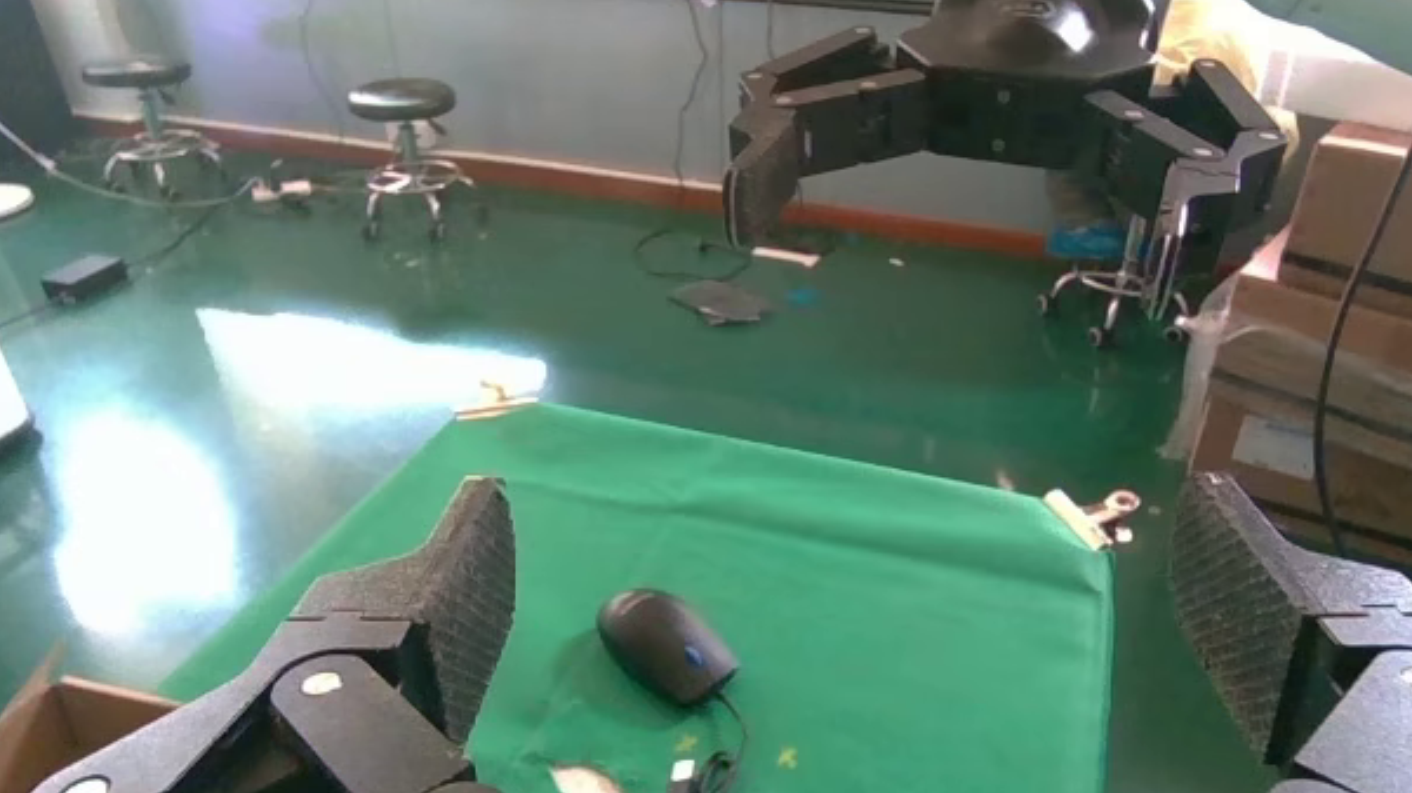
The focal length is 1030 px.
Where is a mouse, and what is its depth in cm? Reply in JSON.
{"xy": [667, 643], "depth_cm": 65.8}
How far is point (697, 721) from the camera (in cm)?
64.8
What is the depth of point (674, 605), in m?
0.685
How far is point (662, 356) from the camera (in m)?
2.935
